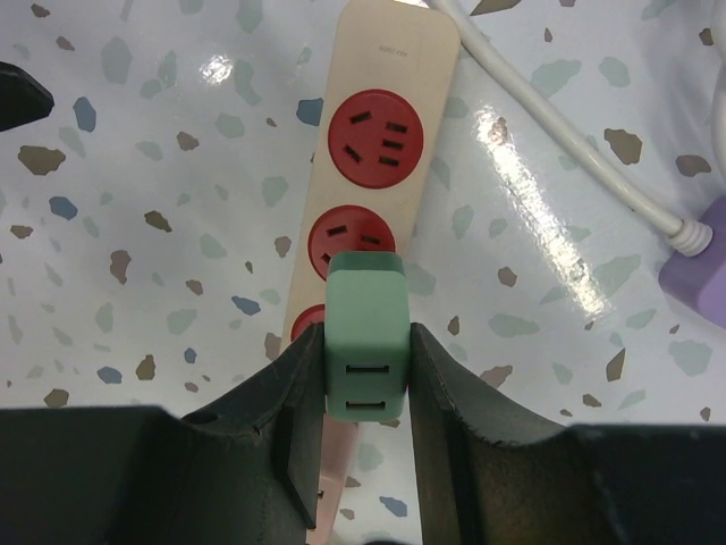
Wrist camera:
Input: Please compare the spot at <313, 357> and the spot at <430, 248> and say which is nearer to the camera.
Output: the spot at <313, 357>
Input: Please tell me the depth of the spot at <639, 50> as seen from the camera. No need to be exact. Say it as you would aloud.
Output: seventeen centimetres
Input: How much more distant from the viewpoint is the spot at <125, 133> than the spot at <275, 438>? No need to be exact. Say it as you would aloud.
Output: fifteen centimetres
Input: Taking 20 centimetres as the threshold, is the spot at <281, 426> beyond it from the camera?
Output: nope
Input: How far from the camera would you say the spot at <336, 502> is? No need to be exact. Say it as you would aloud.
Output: seventeen centimetres
